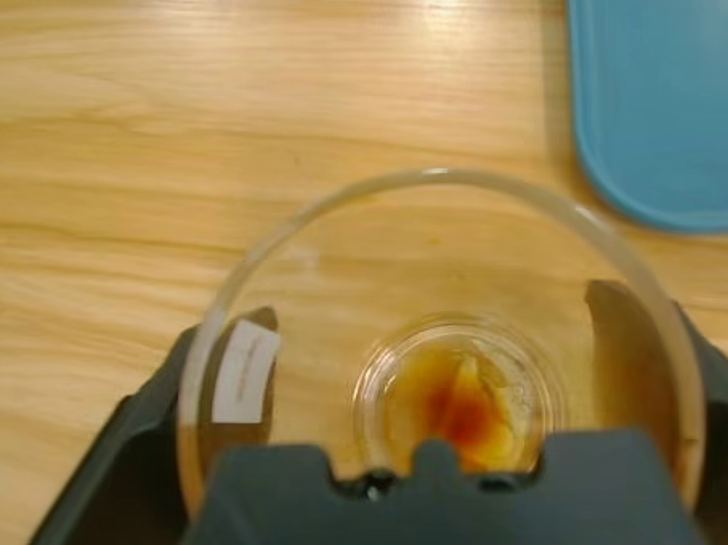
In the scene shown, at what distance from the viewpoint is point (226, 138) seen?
19.6 cm

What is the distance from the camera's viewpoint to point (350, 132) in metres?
0.181

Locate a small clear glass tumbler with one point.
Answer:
[438,334]

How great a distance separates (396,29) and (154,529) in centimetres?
17.6

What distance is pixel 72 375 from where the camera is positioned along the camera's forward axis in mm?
186

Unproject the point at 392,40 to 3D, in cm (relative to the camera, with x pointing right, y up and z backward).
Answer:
(1.1, 8.3, -18.7)

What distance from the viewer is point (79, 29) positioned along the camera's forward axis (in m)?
0.235

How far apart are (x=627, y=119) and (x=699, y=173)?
29 millimetres

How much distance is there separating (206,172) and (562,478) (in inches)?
6.95

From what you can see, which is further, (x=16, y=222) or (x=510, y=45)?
(x=16, y=222)

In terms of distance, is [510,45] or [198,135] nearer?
[510,45]

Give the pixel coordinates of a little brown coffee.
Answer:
(462, 404)

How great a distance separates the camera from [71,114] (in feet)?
0.727

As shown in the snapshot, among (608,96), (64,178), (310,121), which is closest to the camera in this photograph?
(608,96)

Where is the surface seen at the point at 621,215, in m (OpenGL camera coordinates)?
(0.081, 0.018, -0.144)

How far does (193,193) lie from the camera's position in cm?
19.3

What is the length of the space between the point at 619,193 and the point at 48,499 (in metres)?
0.219

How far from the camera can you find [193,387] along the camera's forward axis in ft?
0.291

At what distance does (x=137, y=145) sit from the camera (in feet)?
0.681
